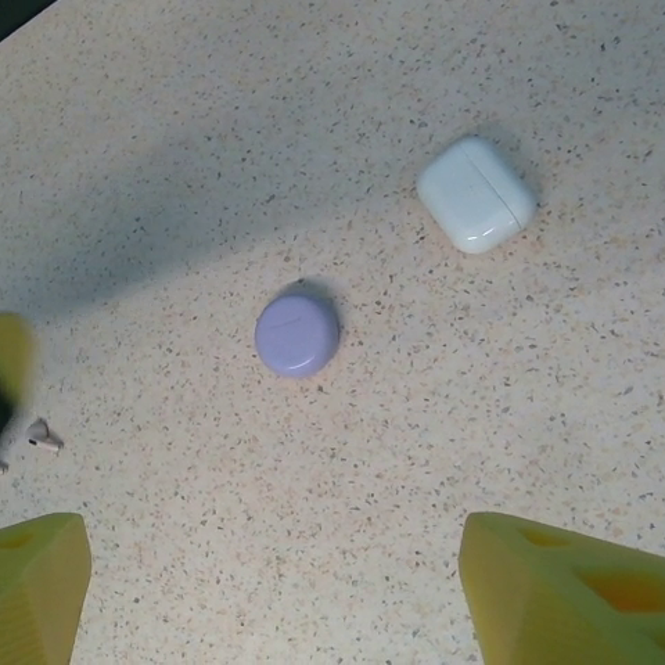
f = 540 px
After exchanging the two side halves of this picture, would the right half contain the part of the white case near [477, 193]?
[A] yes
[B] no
B
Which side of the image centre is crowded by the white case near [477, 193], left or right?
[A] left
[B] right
B
